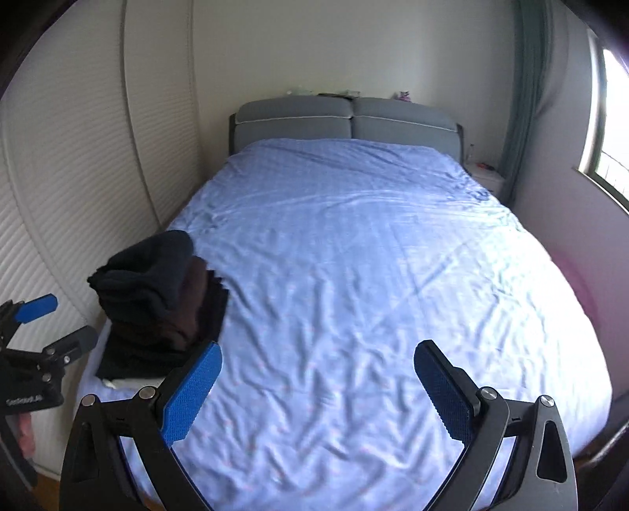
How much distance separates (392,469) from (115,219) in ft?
5.450

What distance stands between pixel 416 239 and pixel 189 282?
0.686m

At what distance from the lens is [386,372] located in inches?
17.67

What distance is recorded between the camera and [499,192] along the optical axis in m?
1.730

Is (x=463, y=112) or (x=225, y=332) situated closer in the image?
(x=225, y=332)

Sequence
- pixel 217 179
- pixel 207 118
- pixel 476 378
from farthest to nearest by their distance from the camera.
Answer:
1. pixel 207 118
2. pixel 217 179
3. pixel 476 378

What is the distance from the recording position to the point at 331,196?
3.228 ft

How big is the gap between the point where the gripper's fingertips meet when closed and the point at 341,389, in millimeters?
362

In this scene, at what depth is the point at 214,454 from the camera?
32.5 centimetres

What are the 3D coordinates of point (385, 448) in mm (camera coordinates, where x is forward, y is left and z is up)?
(342, -124, -325)

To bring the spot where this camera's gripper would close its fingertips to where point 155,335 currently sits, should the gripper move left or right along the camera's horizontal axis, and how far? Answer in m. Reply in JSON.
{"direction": "left", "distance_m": 0.286}

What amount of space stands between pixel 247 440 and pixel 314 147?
1527 mm

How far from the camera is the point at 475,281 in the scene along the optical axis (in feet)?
2.052

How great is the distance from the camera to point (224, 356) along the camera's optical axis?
1.572ft

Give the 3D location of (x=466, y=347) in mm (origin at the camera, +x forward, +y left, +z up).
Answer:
(476, -352, -181)

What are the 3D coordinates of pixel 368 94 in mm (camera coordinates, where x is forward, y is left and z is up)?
(1607, -430, 1476)

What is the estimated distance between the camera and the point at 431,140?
151.2 cm

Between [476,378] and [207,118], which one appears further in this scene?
[207,118]

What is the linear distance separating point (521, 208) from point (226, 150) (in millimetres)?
2810

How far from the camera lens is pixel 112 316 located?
1.119 ft

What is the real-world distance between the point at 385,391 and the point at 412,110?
6.372 feet

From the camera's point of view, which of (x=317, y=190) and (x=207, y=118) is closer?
(x=317, y=190)

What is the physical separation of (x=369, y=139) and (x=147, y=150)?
1.590m

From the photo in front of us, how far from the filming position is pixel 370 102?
1523 millimetres

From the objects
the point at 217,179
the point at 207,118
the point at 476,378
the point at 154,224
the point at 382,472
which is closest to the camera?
the point at 382,472

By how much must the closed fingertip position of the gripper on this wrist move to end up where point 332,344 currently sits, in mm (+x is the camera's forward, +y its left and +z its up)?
(369, -30, -119)

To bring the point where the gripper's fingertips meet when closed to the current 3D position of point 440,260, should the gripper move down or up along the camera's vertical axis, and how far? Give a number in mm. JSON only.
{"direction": "up", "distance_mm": 68}
